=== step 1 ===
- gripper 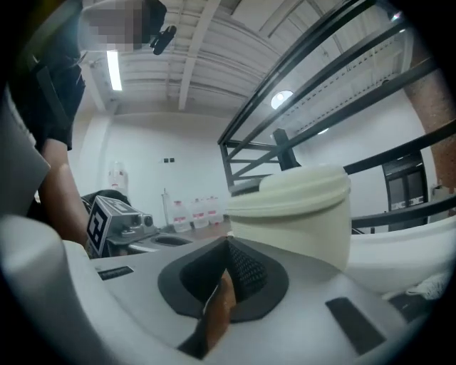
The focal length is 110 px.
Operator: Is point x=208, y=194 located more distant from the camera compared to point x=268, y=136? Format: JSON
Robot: {"value": false}
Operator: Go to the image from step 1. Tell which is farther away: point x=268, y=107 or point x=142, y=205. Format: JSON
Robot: {"value": "point x=268, y=107"}
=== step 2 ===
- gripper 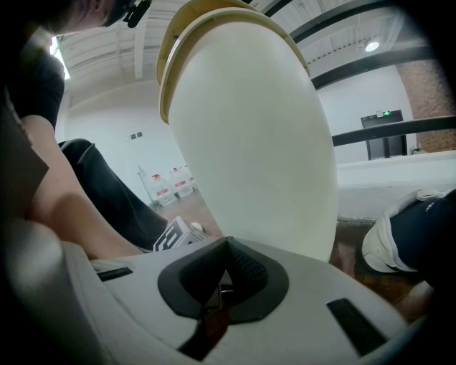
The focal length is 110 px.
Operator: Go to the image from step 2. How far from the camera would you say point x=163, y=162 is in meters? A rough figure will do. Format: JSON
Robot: {"value_m": 1.9}
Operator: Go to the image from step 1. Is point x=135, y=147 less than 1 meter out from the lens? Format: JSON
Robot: {"value": false}
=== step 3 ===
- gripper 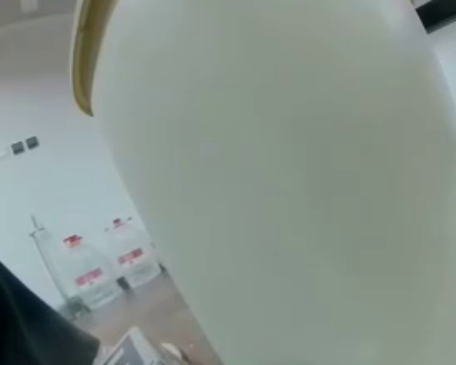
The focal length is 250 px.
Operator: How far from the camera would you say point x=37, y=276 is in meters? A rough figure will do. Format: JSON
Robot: {"value_m": 1.7}
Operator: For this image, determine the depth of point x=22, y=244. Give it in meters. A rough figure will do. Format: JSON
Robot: {"value_m": 1.7}
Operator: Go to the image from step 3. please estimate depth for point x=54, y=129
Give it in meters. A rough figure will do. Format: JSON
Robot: {"value_m": 2.1}
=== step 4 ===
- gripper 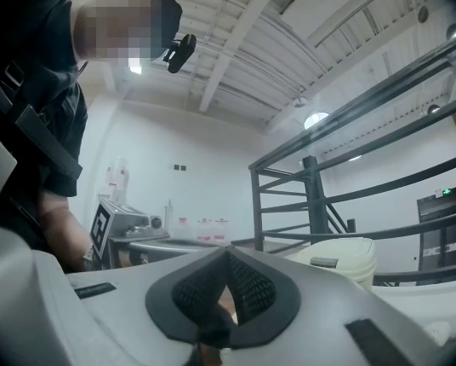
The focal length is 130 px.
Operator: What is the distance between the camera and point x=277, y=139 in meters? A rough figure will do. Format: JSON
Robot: {"value_m": 3.7}
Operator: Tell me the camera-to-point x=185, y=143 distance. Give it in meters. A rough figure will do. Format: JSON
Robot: {"value_m": 2.5}
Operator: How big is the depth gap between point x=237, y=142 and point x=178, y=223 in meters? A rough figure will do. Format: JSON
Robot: {"value_m": 1.0}
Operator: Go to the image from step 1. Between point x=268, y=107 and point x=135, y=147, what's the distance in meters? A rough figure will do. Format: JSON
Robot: {"value_m": 4.1}
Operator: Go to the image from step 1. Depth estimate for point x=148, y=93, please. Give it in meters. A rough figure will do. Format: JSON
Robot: {"value_m": 1.9}
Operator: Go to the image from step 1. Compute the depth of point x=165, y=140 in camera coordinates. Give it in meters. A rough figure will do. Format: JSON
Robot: {"value_m": 2.2}
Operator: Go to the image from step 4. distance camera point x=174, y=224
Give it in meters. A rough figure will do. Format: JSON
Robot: {"value_m": 2.0}
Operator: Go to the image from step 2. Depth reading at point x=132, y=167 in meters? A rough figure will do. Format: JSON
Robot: {"value_m": 1.6}
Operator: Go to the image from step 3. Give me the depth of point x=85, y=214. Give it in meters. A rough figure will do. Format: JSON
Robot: {"value_m": 2.0}
